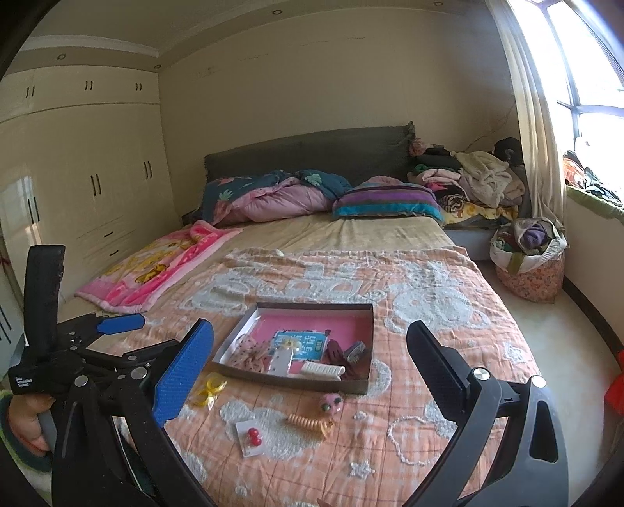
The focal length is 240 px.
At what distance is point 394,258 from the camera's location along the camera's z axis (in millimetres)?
813

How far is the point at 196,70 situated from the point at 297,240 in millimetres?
2732

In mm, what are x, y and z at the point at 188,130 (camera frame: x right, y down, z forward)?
(-1475, -1535, 2355)

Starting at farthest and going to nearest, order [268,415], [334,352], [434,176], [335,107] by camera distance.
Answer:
[335,107] > [434,176] > [334,352] > [268,415]

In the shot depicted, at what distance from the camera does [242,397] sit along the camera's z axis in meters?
0.37

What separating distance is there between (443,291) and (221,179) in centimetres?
163.1

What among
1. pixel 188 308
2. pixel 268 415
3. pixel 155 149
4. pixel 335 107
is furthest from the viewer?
pixel 155 149

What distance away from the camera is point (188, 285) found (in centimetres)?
82.7

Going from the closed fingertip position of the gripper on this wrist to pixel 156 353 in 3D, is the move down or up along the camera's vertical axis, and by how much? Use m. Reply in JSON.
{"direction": "down", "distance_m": 0.036}

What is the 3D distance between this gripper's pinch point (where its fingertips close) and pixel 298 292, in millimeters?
581

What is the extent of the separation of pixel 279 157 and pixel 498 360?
7.461 ft

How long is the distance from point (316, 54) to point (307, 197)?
1.75 m

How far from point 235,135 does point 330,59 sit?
1330 mm

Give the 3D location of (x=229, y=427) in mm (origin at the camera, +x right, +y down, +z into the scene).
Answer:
(-137, 291, 313)

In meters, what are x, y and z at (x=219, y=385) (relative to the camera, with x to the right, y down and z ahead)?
(-0.176, 0.251, 0.392)

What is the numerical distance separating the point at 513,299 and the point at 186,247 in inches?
78.61

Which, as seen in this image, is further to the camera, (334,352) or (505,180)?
(505,180)

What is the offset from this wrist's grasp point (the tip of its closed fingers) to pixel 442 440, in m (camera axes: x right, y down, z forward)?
(0.197, 0.239, 0.107)

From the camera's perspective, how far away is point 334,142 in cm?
202.2

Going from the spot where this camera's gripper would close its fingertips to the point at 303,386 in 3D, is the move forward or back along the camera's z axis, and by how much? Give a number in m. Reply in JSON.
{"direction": "forward", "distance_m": 0.242}

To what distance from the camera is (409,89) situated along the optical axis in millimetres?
1757

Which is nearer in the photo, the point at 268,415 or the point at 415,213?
the point at 268,415

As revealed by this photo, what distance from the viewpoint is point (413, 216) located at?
125.6 centimetres

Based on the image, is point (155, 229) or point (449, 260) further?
point (155, 229)

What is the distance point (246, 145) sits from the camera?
2.34 m

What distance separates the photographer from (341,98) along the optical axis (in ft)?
6.47

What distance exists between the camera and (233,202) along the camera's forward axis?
4.776 ft
